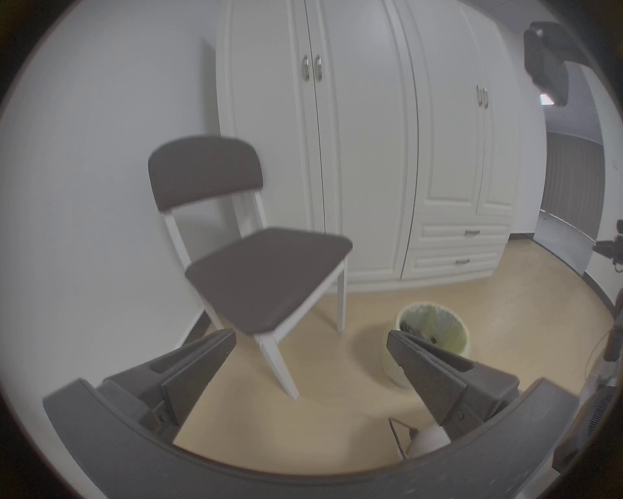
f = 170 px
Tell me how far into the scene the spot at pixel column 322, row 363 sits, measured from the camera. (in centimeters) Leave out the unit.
56.3
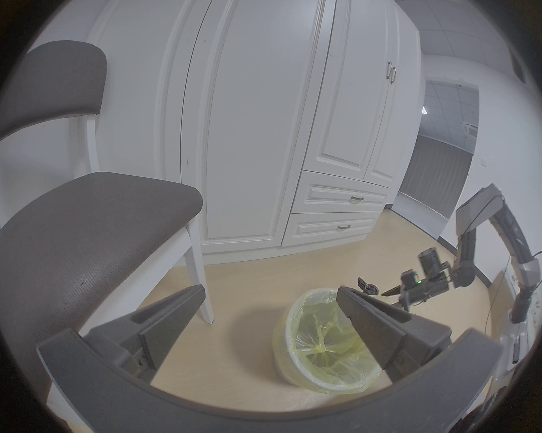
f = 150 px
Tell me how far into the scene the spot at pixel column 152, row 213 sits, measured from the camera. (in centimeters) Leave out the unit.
13.4
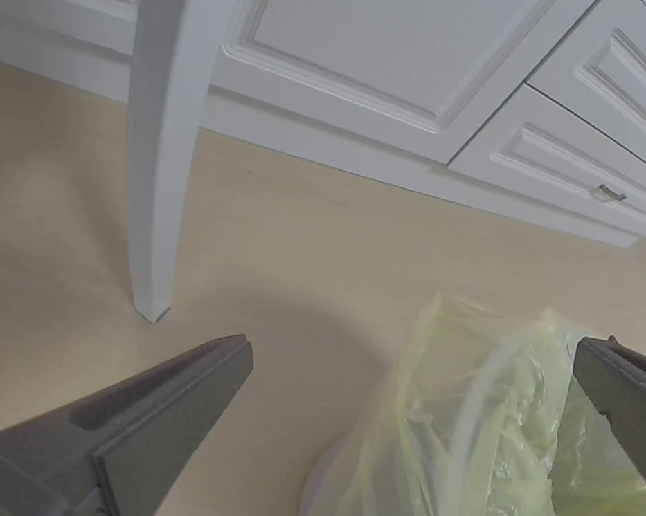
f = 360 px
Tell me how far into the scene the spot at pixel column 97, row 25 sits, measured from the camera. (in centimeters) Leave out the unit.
32.4
